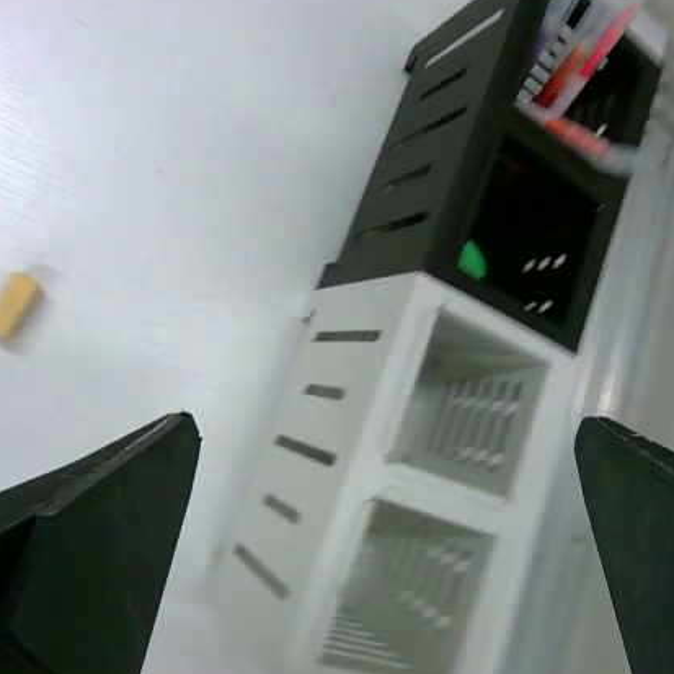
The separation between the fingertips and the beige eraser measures 25 cm.
